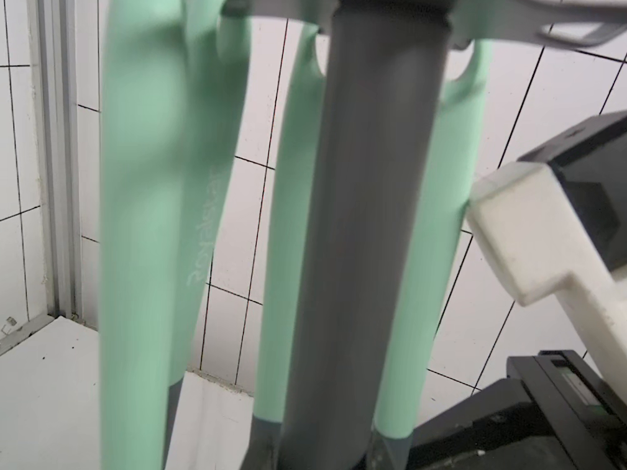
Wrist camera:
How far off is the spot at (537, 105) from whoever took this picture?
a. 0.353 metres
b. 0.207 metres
a. 0.353 metres
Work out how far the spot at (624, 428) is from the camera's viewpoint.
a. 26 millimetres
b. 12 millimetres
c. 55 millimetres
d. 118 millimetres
d. 118 millimetres
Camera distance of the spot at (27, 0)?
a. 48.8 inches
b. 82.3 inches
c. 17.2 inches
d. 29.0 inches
c. 17.2 inches
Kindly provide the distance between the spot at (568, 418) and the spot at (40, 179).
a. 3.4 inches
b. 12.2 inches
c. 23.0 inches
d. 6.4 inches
c. 23.0 inches
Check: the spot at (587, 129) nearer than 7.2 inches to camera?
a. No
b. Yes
b. Yes
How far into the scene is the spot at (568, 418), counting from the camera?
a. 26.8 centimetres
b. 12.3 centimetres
b. 12.3 centimetres
